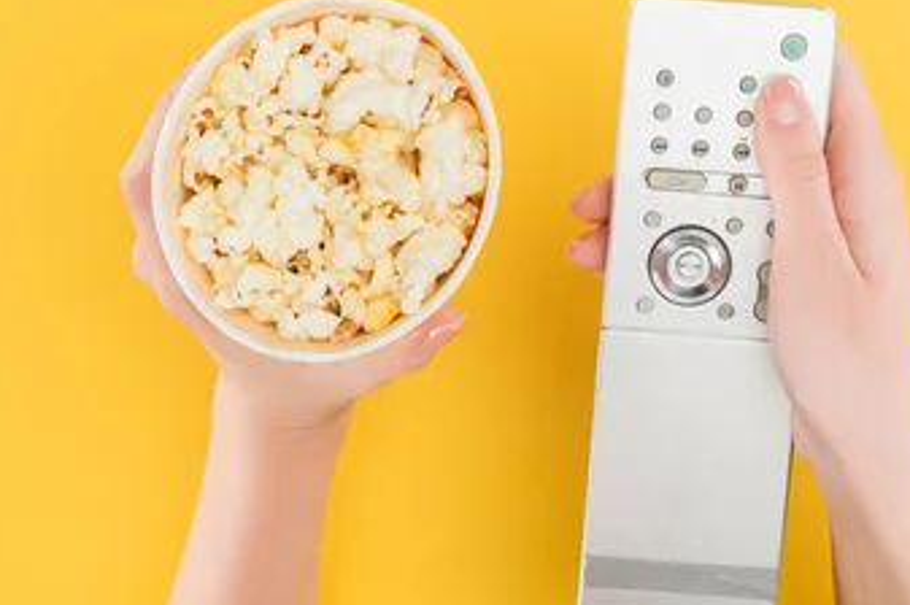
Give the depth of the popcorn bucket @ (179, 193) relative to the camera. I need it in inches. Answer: It's about 25.3 inches away.
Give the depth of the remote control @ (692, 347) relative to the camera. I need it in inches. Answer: It's about 27.8 inches away.
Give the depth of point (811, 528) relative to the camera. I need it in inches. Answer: It's about 30.2 inches away.
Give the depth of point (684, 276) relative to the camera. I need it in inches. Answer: It's about 27.5 inches away.
